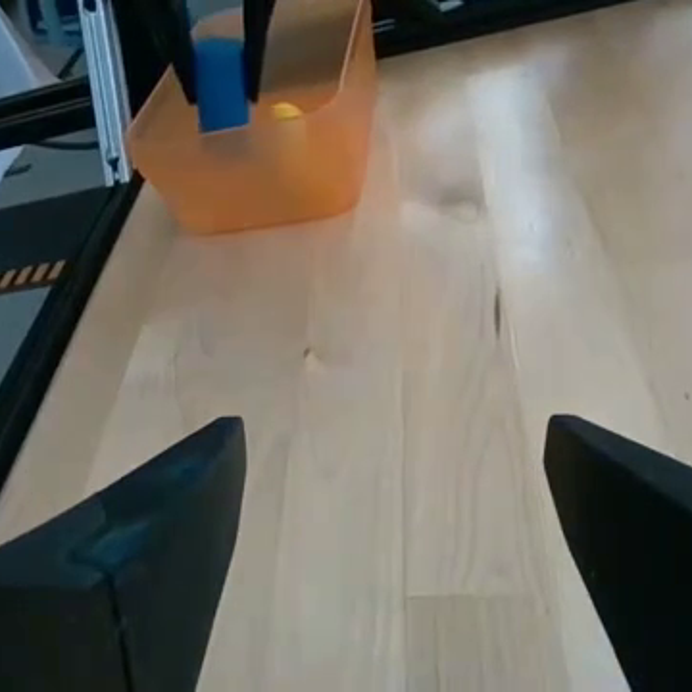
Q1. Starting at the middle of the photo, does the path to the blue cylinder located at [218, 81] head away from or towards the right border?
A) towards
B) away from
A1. B

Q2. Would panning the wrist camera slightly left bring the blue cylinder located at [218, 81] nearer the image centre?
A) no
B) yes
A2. B

